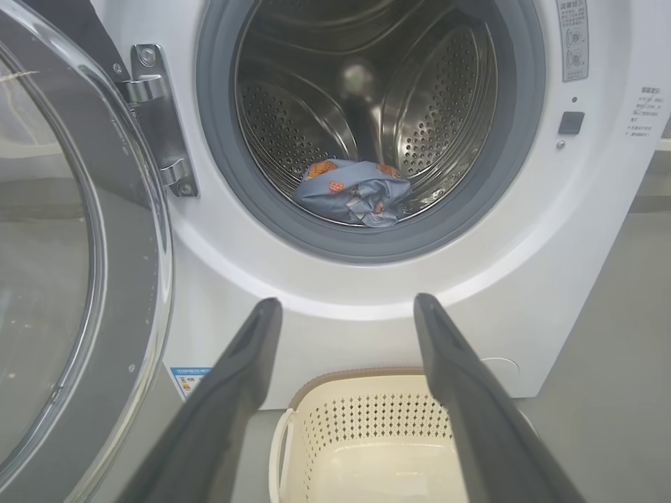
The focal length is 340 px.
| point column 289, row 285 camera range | 47 centimeters. |
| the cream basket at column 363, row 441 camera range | 54 centimeters. |
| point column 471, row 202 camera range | 39 centimeters. |
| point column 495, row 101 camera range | 35 centimeters. |
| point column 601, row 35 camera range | 29 centimeters. |
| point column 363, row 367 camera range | 52 centimeters. |
